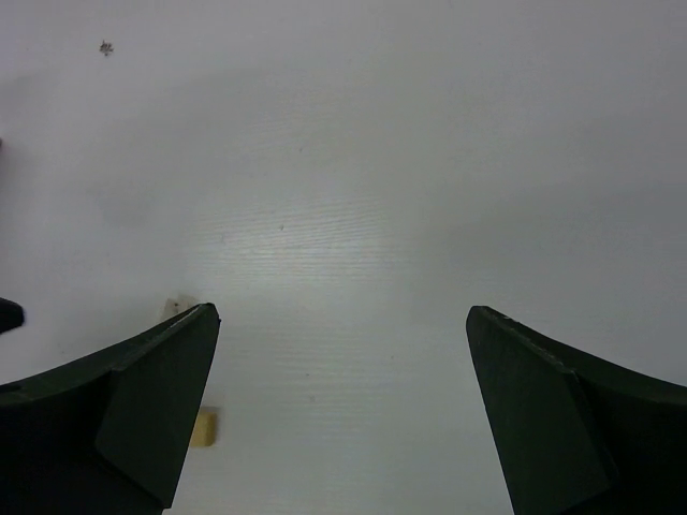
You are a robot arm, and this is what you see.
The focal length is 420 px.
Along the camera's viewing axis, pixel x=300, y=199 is thirty-three centimetres out.
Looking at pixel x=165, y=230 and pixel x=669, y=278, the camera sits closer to pixel x=669, y=278.
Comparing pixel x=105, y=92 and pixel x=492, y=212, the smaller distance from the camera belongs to pixel x=492, y=212.
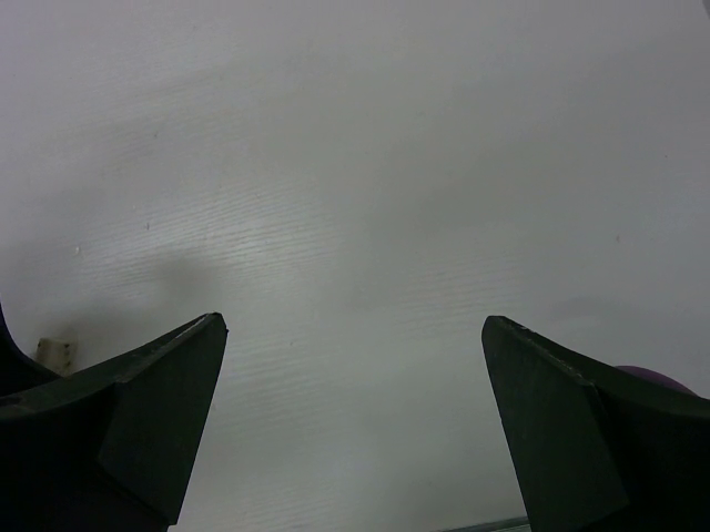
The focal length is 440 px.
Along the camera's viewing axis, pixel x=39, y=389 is eight centimetres out.
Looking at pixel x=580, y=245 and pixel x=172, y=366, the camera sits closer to pixel x=172, y=366.
